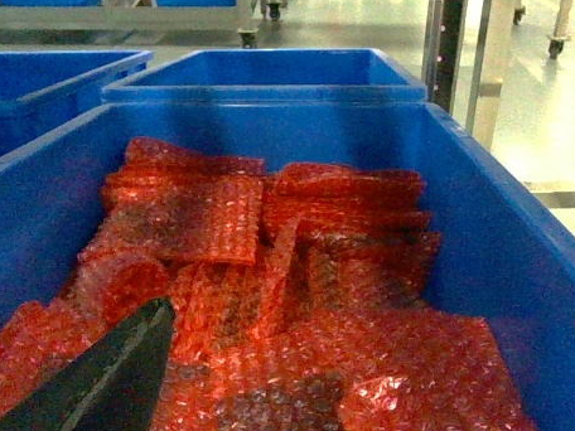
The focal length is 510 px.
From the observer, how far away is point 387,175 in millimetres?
457

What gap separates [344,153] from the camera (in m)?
0.540

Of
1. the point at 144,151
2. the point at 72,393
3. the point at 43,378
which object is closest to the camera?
the point at 72,393

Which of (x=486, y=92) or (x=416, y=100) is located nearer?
(x=416, y=100)

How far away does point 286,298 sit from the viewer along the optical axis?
33.9 centimetres

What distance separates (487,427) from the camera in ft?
0.715

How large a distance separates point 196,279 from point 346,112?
254 mm

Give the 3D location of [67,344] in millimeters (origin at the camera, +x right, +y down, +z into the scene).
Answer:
(-115, 68, 278)

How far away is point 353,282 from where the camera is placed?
386 millimetres

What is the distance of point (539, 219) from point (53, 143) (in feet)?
1.166

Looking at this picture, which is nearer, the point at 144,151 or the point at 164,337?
the point at 164,337

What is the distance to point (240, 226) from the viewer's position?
1.348ft

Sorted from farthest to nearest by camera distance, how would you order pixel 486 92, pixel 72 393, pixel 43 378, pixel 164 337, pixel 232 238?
pixel 486 92 > pixel 232 238 > pixel 43 378 > pixel 164 337 > pixel 72 393

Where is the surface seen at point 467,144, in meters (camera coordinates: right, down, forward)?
(0.139, -0.055, 0.380)

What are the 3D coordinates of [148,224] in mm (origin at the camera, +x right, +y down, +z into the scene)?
(-114, 8, 428)

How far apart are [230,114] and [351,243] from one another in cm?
19.9

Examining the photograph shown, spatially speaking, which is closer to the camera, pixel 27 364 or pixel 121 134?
pixel 27 364

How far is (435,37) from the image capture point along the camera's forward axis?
74.7 cm

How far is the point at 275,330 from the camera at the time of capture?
302mm

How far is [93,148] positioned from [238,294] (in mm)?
221

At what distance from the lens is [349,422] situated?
9.12 inches

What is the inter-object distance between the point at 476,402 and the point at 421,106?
0.352 metres

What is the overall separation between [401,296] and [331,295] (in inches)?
2.62
